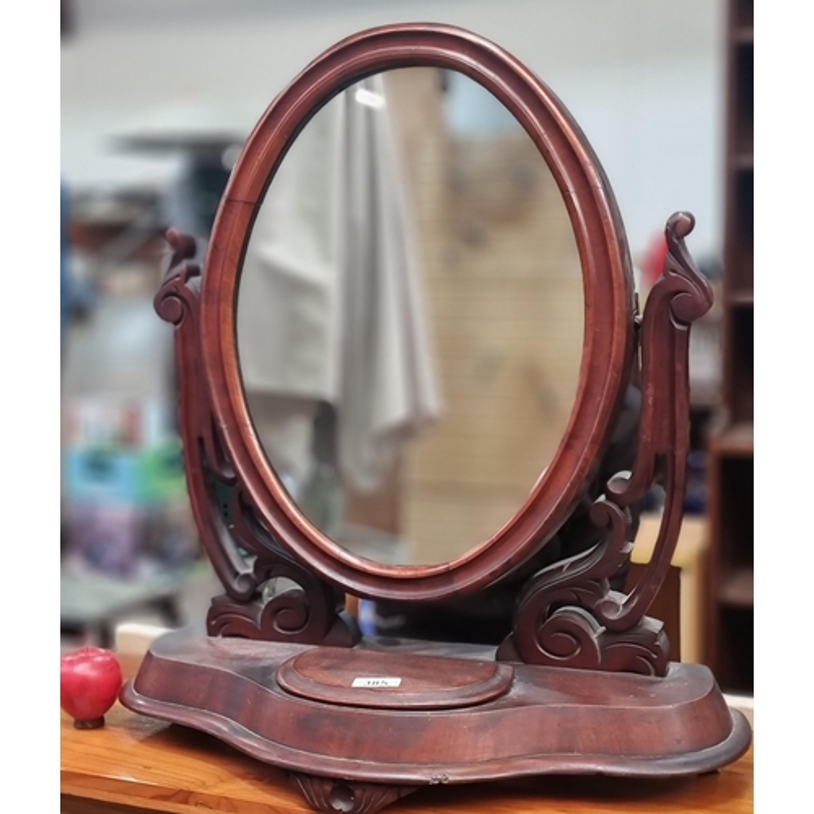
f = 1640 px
Prompt: would the red apple be more than 0.03m across
Return a boolean.
Response: true

